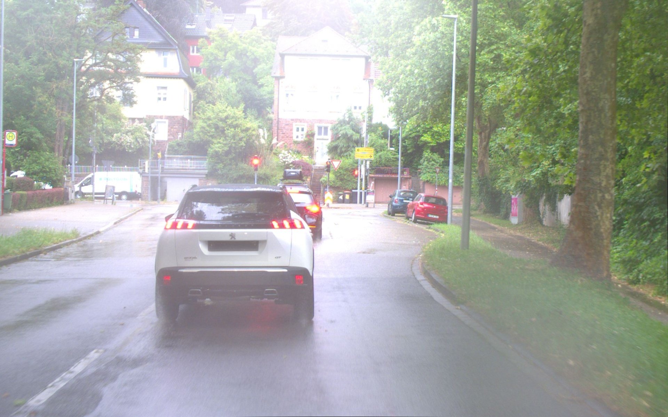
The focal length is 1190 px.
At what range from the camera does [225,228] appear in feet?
40.9

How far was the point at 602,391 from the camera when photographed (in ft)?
28.3

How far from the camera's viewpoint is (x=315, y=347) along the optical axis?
12.5 meters

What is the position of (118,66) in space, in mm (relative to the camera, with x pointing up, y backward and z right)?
(8915, -77381, -13864)

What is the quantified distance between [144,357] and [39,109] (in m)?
67.5

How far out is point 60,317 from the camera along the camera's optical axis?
44.5ft

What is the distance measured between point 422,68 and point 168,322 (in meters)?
41.8

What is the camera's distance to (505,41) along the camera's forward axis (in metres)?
51.6

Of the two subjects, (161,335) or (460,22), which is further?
(460,22)

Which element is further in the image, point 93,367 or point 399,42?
point 399,42

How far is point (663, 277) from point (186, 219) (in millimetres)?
23739

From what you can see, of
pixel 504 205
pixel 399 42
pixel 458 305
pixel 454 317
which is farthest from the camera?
pixel 504 205

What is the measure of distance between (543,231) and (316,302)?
141ft

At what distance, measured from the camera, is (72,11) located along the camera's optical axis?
242 ft

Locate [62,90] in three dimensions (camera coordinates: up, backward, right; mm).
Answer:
(6947, -73494, -16585)

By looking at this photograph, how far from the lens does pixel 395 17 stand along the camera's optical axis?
72.7m

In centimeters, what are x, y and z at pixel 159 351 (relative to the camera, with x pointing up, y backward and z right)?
(-151, -1230, -178)

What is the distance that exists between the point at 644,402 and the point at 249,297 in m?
5.28

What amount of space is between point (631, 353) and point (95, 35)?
6994 cm

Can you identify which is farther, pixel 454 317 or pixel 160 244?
pixel 454 317

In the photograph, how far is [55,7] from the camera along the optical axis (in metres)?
76.7

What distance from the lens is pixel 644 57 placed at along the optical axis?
2499cm

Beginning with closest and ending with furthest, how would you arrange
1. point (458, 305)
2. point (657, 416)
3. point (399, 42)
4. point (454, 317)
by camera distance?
point (657, 416) → point (454, 317) → point (458, 305) → point (399, 42)
